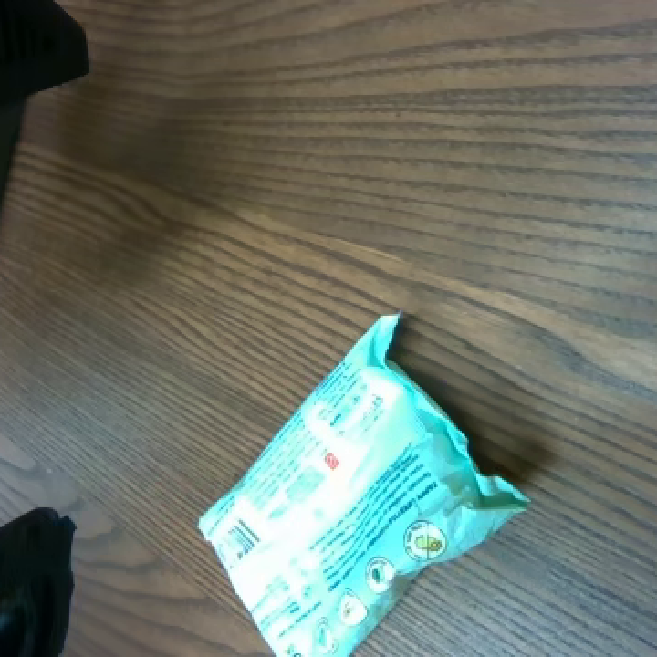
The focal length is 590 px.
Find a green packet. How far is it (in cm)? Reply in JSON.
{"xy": [362, 502], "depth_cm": 17.9}
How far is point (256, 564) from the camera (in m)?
0.20
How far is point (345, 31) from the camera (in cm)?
22.8
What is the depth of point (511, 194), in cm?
19.4
